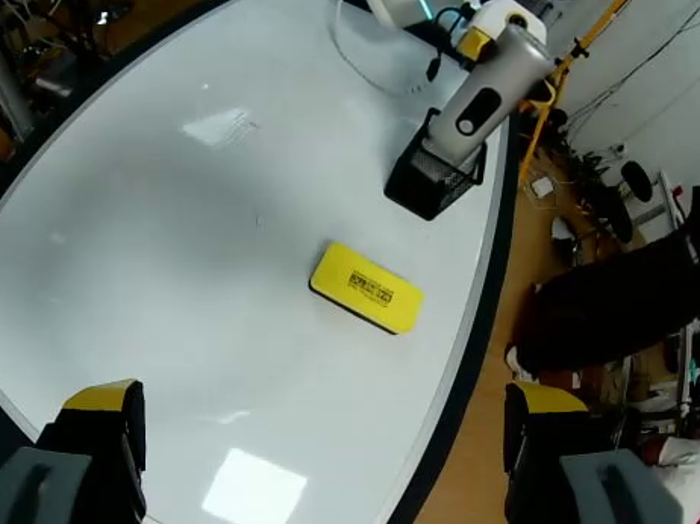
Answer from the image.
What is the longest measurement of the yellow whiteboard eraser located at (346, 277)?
0.107 m.
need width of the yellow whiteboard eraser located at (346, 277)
0.051 m.
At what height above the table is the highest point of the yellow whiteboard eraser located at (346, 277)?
0.026 m.
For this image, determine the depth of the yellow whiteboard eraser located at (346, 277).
0.301 m.
